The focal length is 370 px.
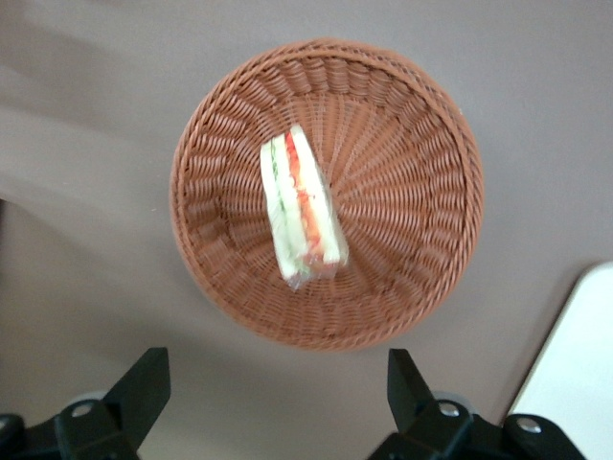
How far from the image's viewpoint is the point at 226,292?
383mm

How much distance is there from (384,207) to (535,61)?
0.201 m

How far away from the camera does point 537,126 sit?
0.370 m

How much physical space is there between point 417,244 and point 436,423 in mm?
305

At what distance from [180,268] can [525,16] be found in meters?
0.437

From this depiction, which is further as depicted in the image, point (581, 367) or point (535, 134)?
point (581, 367)

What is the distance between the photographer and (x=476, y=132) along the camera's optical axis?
37.4 cm

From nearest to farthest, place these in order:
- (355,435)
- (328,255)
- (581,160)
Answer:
1. (328,255)
2. (581,160)
3. (355,435)

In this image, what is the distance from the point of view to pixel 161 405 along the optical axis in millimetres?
138

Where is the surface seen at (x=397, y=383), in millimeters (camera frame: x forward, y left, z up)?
(130, -31, -52)

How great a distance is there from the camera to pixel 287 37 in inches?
14.46

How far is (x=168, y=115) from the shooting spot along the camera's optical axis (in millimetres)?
391

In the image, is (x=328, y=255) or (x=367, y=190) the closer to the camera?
(x=328, y=255)

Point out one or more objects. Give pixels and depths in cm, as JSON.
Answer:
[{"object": "cream tray", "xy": [575, 364], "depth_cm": 42.0}, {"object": "sandwich", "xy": [301, 213], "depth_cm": 29.6}, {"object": "round reddish-brown basket", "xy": [411, 154], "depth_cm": 37.1}]

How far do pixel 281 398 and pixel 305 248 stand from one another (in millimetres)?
259

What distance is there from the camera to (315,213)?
0.969 ft

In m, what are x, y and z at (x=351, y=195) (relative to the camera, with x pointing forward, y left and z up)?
(0.381, -0.043, 0.041)

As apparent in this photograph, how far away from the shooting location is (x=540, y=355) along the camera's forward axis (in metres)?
0.419
